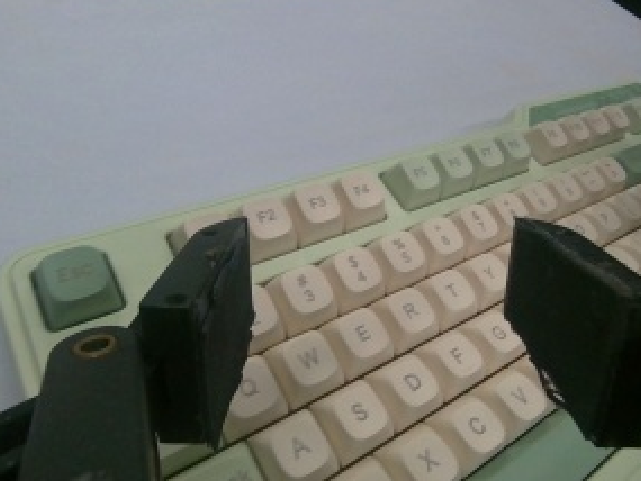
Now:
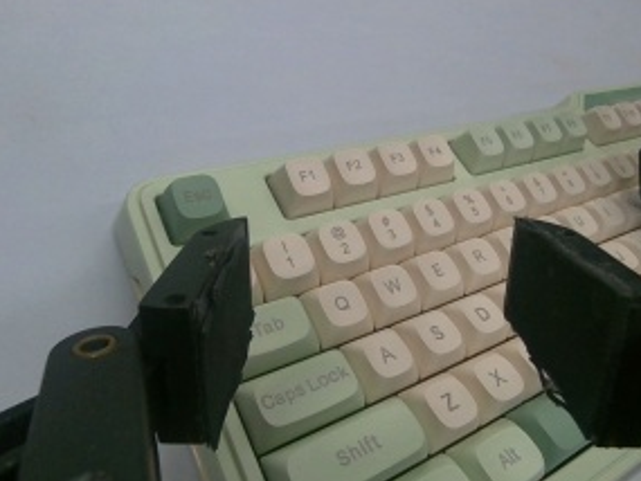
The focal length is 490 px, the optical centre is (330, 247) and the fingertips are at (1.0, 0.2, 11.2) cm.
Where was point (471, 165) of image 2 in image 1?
[404, 200]
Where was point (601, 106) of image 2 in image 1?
[545, 122]
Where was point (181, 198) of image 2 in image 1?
[53, 278]
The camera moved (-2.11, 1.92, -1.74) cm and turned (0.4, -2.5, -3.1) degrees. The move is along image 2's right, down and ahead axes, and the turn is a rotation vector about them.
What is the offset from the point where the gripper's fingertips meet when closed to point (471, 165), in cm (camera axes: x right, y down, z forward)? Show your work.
In image 1: (404, 200)
Lens distortion: small
Corrected for the turn = (404, 200) rotated by (-0.4, 2.5, 3.1) degrees = (428, 208)
Disparity in x = 428 − 471 = -43 px
Pixels from centre = 428 − 330 = 98 px
Depth = (focal length × move right − pixels from centre × move ahead) / disparity = (490 × (-2.11) − 98 × (-1.74)) / (-43) = (-1033.9 − (-170.52)) / (-43) = -863.38 / (-43) = 20.1 cm
Right of the camera = (x − centre x) × depth / focal length = (471 − 330) × 20.1 / 490 = 5.8 cm
Down from the camera = (y − centre y) × depth / focal length = (165 − 247) × 20.1 / 490 = -3.4 cm
From the fingertips = (right, down, depth) − fingertips = (5.8, -3.4, 20.1) − (1.0, 0.2, 11.2) = (4.8, -3.6, 8.9) cm
Between the fingers? no
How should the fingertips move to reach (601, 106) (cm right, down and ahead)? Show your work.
In image 1: (545, 122)
Lens distortion: small
Corrected for the turn = (545, 122) rotated by (-0.4, 2.5, 3.1) degrees = (577, 136)
Disparity in y = 136 − 106 = 30 px
Pixels from centre = 136 − 247 = -111 px
Depth = (focal length × move down − pixels from centre × move ahead) / disparity = (490 × 1.92 − (-111) × (-1.74)) / 30 = (940.8 − 193.14) / 30 = 747.66 / 30 = 24.9 cm
Right of the camera = (x − centre x) × depth / focal length = (601 − 330) × 24.9 / 490 = 13.8 cm
Down from the camera = (y − centre y) × depth / focal length = (106 − 247) × 24.9 / 490 = -7.2 cm
From the fingertips = (right, down, depth) − fingertips = (13.8, -7.2, 24.9) − (1.0, 0.2, 11.2) = (12.8, -7.4, 13.7) cm
Between the fingers? no
